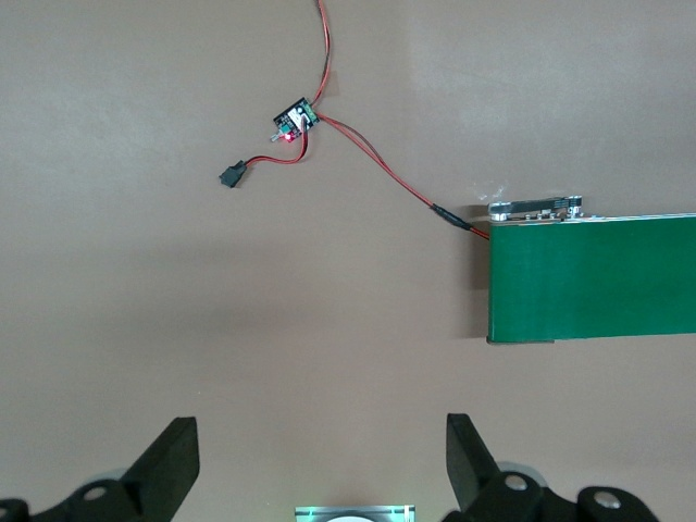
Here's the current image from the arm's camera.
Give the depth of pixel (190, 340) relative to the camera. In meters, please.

I'd say 0.619m.

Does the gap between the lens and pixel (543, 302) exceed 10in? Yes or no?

yes

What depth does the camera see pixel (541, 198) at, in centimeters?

Somewhere near 55.7cm.

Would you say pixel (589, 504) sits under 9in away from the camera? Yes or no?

yes

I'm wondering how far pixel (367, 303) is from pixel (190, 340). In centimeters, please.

My estimate is 26.6cm.

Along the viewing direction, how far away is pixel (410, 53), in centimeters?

51.8cm.

